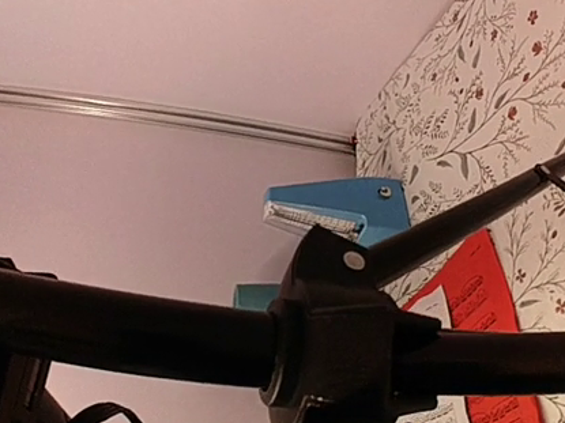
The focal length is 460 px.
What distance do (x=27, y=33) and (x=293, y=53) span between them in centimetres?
47.6

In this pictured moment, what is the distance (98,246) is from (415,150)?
561 mm

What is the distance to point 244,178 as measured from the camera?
0.906 m

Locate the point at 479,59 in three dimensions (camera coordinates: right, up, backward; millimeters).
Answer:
(234, 186, -503)

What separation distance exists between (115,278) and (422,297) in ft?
1.702

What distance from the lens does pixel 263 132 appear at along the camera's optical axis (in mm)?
936

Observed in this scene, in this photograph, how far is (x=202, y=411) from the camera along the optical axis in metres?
0.725

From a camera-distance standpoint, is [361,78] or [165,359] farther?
[361,78]

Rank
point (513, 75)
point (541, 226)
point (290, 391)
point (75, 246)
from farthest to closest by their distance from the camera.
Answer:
point (75, 246), point (513, 75), point (541, 226), point (290, 391)

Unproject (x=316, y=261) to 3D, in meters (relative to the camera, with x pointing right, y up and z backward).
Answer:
(0.009, -0.013, -0.117)

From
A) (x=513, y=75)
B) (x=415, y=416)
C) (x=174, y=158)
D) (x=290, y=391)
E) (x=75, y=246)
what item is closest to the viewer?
(x=290, y=391)

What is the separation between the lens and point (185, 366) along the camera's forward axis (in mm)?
94

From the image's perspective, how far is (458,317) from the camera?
0.486 m

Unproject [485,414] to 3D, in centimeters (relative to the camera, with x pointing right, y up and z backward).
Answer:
(20.1, -20.6, -40.5)

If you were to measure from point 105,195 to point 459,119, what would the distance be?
0.625 m

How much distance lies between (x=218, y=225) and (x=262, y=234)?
8.4 cm

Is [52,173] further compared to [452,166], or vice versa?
[52,173]

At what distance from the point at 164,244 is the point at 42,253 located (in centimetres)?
22.6

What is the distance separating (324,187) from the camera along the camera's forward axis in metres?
0.653

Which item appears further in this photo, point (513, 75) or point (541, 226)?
point (513, 75)

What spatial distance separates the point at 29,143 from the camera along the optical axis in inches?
32.36

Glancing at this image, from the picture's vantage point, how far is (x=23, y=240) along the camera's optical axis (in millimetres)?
756

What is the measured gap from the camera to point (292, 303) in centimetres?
10.0
